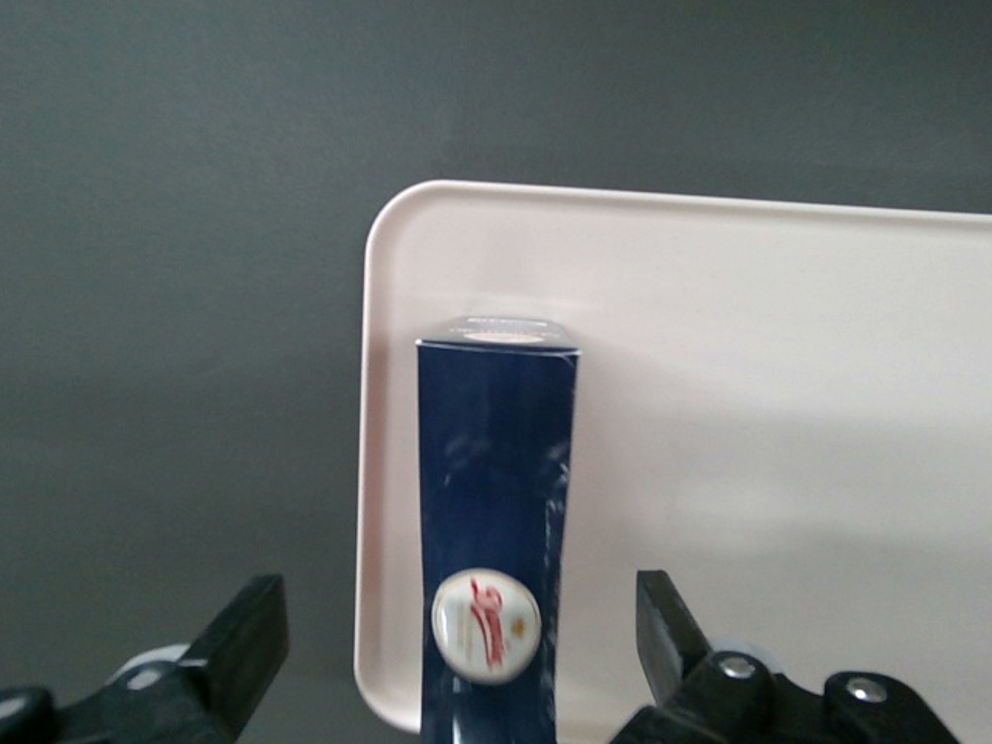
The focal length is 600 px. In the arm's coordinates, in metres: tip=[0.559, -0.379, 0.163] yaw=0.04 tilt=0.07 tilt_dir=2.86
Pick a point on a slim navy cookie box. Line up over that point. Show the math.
Slim navy cookie box: pixel (496, 526)
Spot straight below the gripper: (479, 494)
Offset right in the picture ≈ 0.007 m
Offset up in the picture ≈ -0.012 m
Picture right, in the arm's axes = (cos(yaw), sin(yaw)) = (cos(0.04), sin(0.04)) = (0.999, 0.040)
Picture up, in the arm's axes = (-sin(yaw), cos(yaw)) = (-0.040, 0.999)
Move = offset right · picture right + offset up · picture up = 0.007 · (0.999, 0.040) + (-0.012) · (-0.040, 0.999) = (0.007, -0.012) m
New position = tip + move = (0.559, -0.379) + (0.007, -0.012) = (0.566, -0.391) m
Length of the move = √(0.007² + (-0.012)²) = 0.014 m
Already lined up (within 0.02 m)? 0.014 < 0.02, so yes
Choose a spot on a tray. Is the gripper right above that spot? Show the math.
Tray: pixel (743, 357)
Spot straight below the gripper: (479, 494)
Offset right in the picture ≈ 0.123 m
Offset up in the picture ≈ 0.043 m
Picture right, in the arm's axes = (cos(yaw), sin(yaw)) = (cos(0.04), sin(0.04)) = (0.999, 0.040)
Picture up, in the arm's axes = (-sin(yaw), cos(yaw)) = (-0.040, 0.999)
Move = offset right · picture right + offset up · picture up = 0.123 · (0.999, 0.040) + 0.043 · (-0.040, 0.999) = (0.121, 0.048) m
New position = tip + move = (0.559, -0.379) + (0.121, 0.048) = (0.680, -0.331) m
Length of the move = √(0.121² + 0.048²) = 0.130 m
Lined up (within 0.02 m)? 0.130 ≥ 0.02, so no
